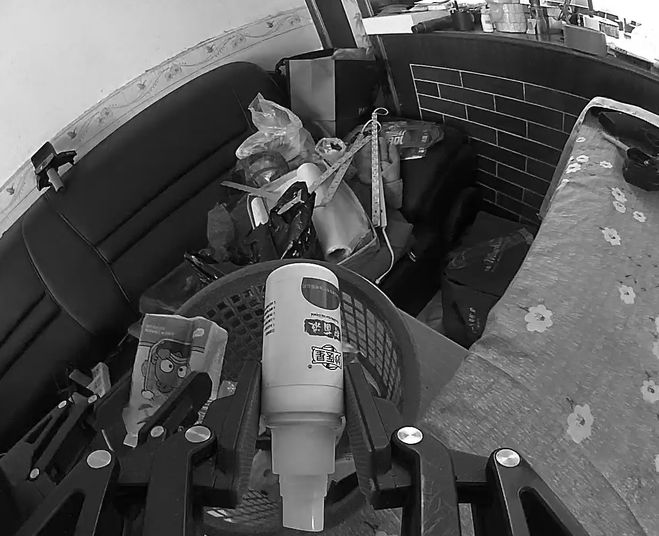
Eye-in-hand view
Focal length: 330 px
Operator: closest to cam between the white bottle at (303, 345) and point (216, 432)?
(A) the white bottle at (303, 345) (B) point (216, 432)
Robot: B
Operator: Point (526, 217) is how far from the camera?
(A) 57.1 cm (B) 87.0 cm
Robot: B
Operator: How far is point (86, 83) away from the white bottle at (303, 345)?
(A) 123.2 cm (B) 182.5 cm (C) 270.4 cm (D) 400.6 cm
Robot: A
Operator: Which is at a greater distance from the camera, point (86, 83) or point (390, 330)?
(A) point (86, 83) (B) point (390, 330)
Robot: A
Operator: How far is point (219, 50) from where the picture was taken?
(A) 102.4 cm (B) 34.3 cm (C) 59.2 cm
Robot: A
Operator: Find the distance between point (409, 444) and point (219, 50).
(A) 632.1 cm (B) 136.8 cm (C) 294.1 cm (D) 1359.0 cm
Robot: B
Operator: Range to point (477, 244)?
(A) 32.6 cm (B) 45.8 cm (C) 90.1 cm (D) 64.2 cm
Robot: C
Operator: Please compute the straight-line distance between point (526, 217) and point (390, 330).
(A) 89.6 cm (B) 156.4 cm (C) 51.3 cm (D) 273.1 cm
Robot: A
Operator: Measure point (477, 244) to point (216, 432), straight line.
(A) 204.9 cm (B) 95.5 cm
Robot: B
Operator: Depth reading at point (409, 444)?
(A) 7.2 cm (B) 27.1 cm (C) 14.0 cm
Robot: A
